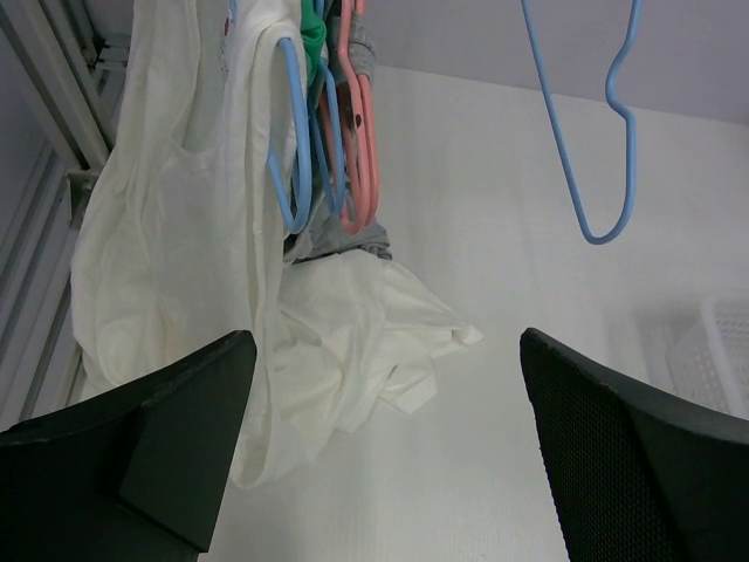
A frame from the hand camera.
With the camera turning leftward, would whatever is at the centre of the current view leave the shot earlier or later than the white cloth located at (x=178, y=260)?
Earlier

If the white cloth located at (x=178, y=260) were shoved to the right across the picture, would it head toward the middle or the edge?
The middle

